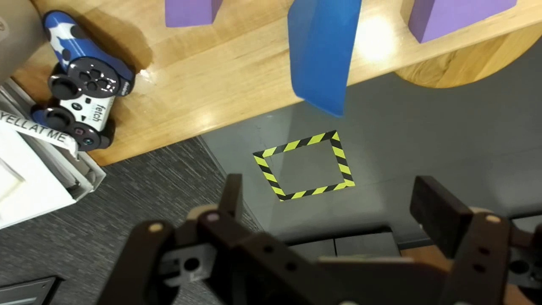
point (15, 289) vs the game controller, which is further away point (15, 289)
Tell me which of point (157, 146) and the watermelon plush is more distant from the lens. not in the image
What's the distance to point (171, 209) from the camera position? about 213 centimeters
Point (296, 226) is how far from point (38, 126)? about 204 centimeters
